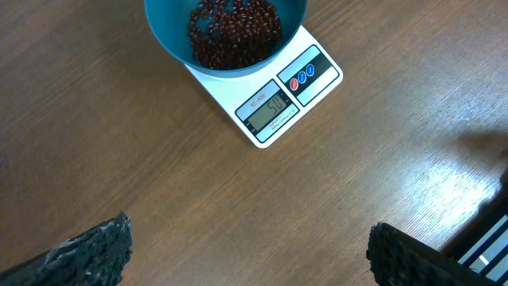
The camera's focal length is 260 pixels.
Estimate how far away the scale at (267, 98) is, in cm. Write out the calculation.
True span ≈ 15.3 cm
Edges: (224, 109), (310, 33)
Apparent span = sqrt((310 - 224)^2 + (109 - 33)^2) = 115 px
Depth = focal length * true span / apparent span = 260 * 15.3 / 115 = 34.6 cm
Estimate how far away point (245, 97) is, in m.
0.334
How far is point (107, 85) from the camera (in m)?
0.361
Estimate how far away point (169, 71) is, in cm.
36.2
